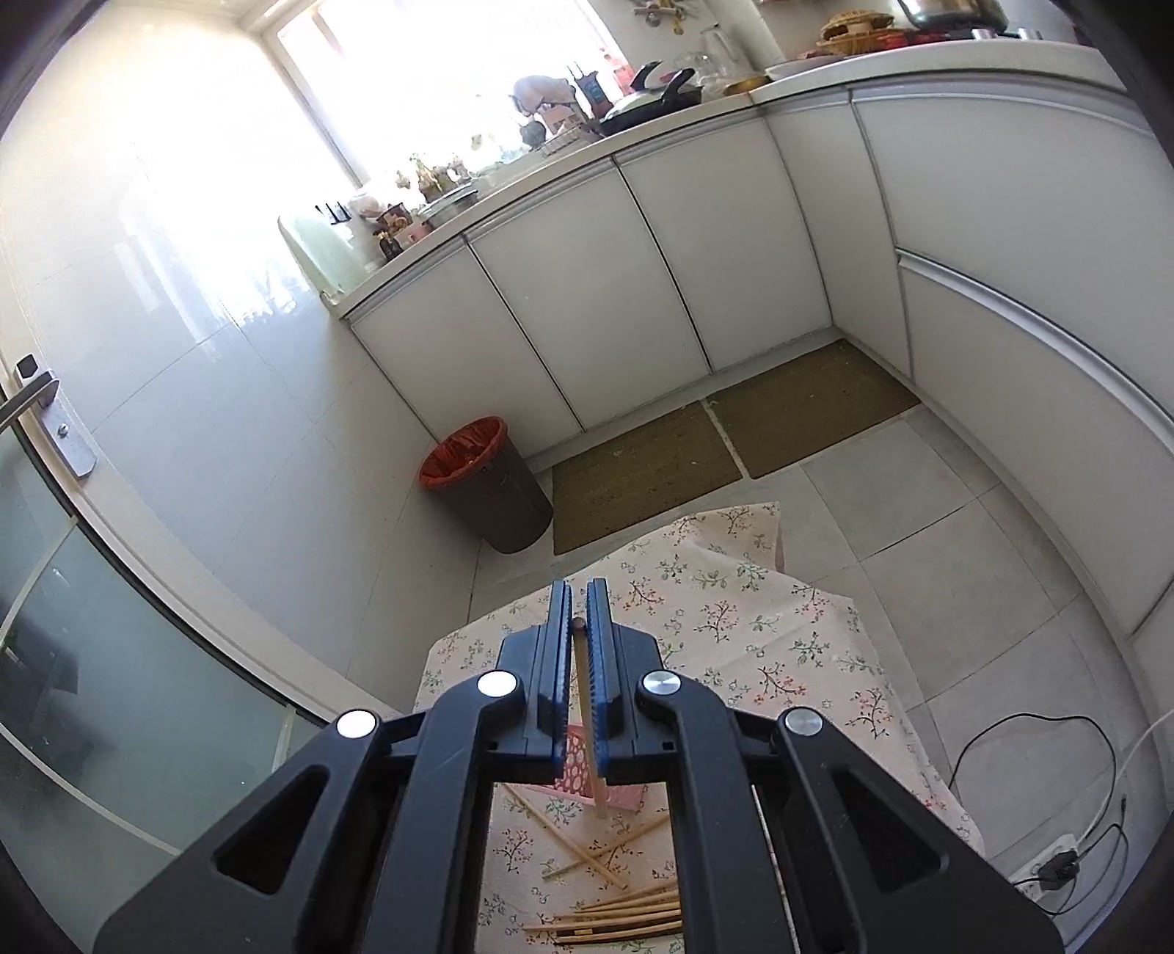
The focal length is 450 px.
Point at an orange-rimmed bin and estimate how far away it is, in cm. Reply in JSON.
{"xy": [475, 468], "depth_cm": 102.1}
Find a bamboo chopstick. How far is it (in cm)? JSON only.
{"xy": [605, 872], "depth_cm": 32.7}
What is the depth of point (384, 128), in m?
1.190
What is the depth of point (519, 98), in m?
0.935
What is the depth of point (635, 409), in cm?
128.5
